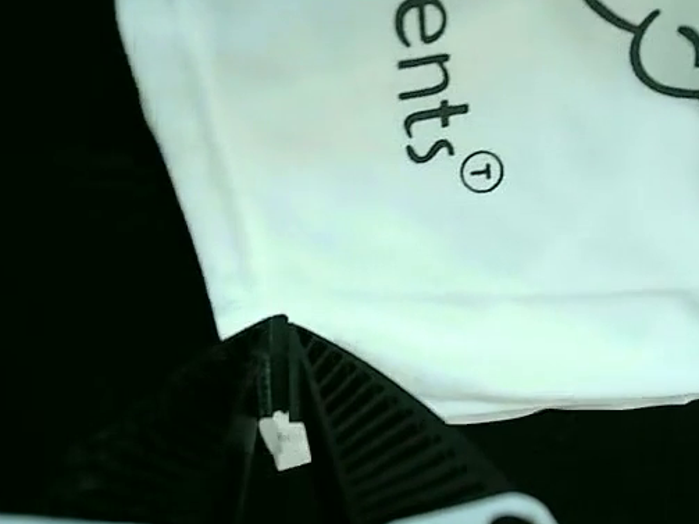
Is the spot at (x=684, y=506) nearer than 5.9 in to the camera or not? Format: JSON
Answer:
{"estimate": false}
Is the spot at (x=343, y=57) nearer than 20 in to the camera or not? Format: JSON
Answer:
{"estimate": true}
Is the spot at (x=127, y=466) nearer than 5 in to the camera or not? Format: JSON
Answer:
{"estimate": true}
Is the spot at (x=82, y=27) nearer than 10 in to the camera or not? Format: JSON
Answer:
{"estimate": true}
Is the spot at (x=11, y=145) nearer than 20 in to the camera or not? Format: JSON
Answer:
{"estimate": true}
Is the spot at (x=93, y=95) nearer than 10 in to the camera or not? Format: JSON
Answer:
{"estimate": true}
